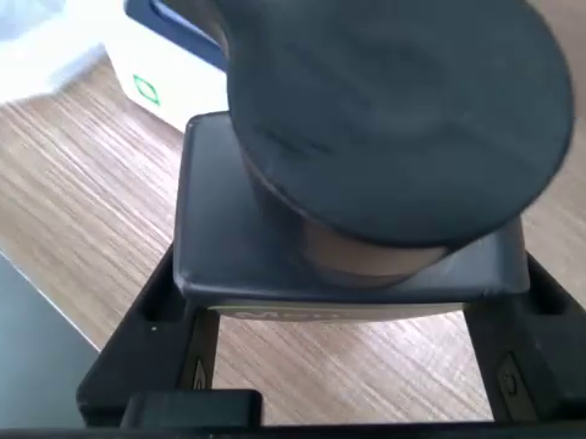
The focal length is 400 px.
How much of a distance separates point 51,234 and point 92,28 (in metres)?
0.115

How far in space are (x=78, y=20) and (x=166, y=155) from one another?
0.282 feet

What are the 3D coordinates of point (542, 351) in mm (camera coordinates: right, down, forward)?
(46, 25, 73)

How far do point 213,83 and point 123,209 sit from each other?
0.083 meters

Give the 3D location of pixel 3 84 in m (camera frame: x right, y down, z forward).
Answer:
(-0.158, -0.074, 0.217)

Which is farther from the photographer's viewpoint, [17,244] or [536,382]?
[17,244]

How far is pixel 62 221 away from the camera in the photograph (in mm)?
206

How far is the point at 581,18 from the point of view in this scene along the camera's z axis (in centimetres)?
27.0

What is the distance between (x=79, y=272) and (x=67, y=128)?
0.087 meters

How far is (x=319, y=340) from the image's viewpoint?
0.609ft

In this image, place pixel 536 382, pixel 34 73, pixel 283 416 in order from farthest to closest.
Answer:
pixel 34 73
pixel 283 416
pixel 536 382

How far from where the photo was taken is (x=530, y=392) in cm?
7.5

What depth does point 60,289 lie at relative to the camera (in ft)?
0.634

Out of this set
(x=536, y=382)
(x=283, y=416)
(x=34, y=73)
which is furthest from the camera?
(x=34, y=73)

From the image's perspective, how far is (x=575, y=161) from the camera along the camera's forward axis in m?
0.224

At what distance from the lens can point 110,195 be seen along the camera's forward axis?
21.2cm

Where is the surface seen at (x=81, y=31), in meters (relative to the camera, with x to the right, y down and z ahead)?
(-0.116, -0.103, 0.218)

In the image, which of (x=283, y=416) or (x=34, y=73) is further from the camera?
(x=34, y=73)

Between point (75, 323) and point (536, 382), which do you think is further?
point (75, 323)

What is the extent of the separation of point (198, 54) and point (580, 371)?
0.548 feet

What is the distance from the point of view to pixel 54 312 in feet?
0.629

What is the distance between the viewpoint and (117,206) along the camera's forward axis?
21.0cm
